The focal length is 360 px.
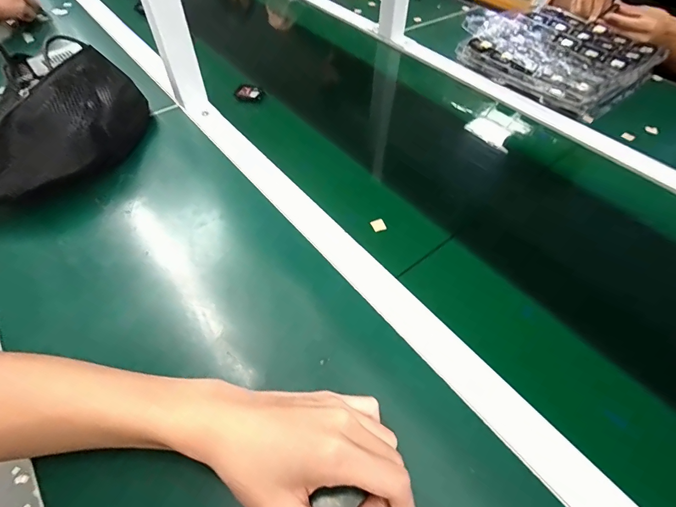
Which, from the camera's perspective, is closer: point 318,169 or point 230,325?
point 318,169

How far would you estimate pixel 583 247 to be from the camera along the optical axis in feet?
1.731

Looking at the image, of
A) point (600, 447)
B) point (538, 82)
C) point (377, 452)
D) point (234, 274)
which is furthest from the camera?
point (234, 274)

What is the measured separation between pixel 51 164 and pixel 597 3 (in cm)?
102.0

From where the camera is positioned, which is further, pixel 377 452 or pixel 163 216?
pixel 163 216

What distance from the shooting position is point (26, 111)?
0.430 metres

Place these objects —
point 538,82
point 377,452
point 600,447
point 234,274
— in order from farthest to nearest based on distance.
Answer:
1. point 234,274
2. point 538,82
3. point 600,447
4. point 377,452

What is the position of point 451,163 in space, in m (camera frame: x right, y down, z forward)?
(0.283, -0.225, 0.896)

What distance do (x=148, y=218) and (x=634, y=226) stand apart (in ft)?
2.698

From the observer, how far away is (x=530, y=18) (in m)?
0.718

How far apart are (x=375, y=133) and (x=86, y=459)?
32.90 inches

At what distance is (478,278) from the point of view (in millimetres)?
606

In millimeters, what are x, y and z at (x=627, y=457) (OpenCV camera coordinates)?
(289, 204, 362)

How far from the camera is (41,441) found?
264mm

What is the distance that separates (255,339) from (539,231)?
0.677m

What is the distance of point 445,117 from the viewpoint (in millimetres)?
879

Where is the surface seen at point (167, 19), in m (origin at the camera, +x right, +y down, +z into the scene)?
(-0.223, -0.307, 0.470)

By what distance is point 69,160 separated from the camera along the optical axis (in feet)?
1.406

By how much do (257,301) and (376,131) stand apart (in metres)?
0.524

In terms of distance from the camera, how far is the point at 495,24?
675mm

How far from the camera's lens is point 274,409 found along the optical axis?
0.841 ft

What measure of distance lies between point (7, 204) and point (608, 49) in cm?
94.6
